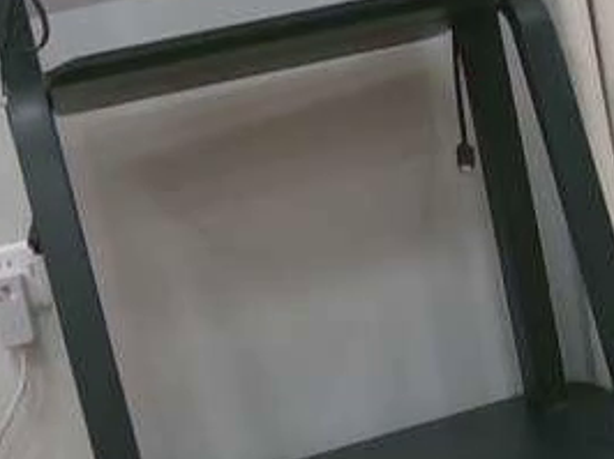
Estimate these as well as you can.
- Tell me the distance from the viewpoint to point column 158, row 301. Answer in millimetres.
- 1126 millimetres
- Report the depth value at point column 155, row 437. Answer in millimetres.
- 1122 millimetres
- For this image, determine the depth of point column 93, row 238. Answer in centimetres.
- 110.3 centimetres
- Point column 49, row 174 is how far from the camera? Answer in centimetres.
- 83.7 centimetres
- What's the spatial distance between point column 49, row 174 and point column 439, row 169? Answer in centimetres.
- 54.7 centimetres
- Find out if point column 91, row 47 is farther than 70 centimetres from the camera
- Yes
